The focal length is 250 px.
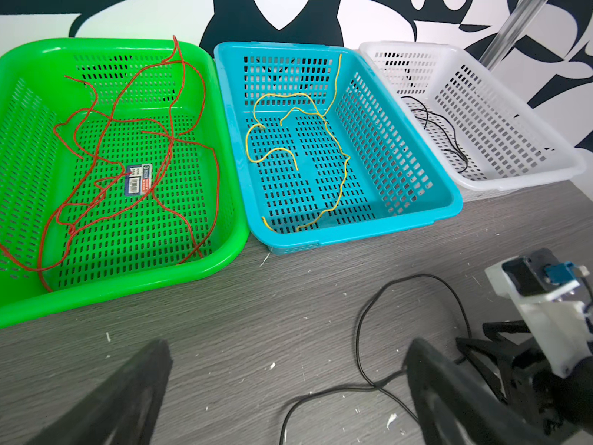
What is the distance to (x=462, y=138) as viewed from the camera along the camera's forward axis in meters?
0.55

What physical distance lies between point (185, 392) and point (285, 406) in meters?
0.10

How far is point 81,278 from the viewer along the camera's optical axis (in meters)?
0.27

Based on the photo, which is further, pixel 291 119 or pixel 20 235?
pixel 291 119

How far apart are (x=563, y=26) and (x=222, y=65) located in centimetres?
74.4

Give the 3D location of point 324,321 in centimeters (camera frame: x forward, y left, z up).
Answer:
(30.5, -3.2, -11.1)

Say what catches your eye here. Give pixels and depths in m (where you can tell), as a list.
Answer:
- yellow cable [346,162]
- blue basket [344,239]: 0.252 m
- white basket [520,181]: 0.350 m

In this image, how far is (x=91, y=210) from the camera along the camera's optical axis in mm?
307

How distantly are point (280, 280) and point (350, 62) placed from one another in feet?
1.27

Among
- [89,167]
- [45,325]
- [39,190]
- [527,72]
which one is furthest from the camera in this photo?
[527,72]

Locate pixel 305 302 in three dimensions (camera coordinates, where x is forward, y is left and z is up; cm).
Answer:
(31.2, -1.1, -9.2)

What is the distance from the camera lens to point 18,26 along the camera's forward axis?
0.32m

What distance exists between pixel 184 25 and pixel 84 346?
17.60 inches

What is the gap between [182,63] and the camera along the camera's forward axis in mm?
377

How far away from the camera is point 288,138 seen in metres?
0.45

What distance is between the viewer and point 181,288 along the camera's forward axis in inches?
11.35

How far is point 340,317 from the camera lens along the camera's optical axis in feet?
1.02

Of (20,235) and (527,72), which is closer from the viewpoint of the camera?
(20,235)
